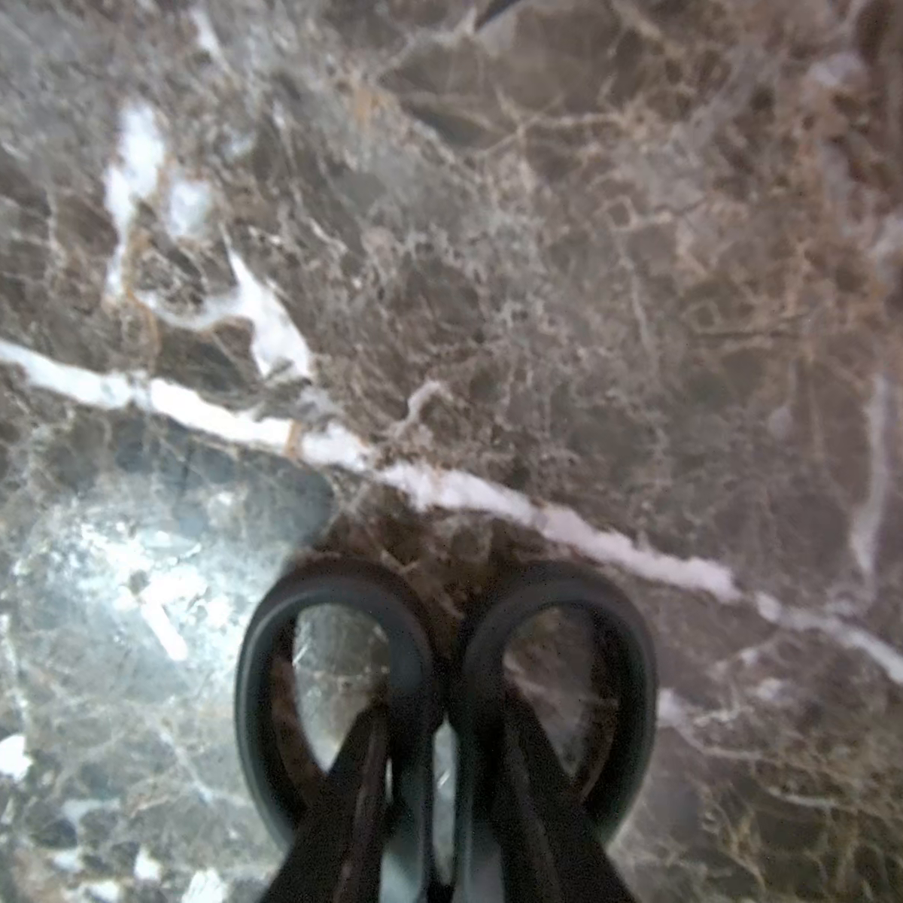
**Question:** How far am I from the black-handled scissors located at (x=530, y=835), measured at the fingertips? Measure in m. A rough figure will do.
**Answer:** Around 0.03 metres.

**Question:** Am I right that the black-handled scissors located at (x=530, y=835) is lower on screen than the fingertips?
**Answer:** Yes.

